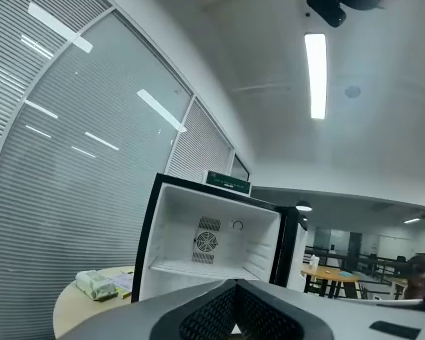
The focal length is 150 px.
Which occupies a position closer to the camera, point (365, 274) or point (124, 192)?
point (124, 192)

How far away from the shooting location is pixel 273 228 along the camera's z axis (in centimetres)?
43.9

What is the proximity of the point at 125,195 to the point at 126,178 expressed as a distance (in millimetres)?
123

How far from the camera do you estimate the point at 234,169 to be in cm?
264.7

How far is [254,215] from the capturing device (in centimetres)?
50.4

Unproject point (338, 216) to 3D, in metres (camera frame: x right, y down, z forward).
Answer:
(3.335, 1.087, 3.056)

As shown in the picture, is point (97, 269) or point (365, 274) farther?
point (365, 274)

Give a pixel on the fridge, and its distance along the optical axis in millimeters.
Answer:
(214, 243), 564 millimeters

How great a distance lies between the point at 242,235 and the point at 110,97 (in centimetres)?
121.6

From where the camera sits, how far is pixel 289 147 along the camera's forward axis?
301.0 centimetres

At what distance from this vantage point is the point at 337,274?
1.269 meters

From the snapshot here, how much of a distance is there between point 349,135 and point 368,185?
99.7 centimetres

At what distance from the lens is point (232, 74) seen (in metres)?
2.400

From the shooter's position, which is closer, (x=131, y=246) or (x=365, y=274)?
(x=131, y=246)

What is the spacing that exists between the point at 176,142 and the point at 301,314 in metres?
1.517

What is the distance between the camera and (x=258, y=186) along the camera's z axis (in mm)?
3089

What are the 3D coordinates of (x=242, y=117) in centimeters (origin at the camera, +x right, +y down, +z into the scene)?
(52.7, -97.6, 276.1)

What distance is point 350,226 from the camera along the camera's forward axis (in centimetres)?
277.7
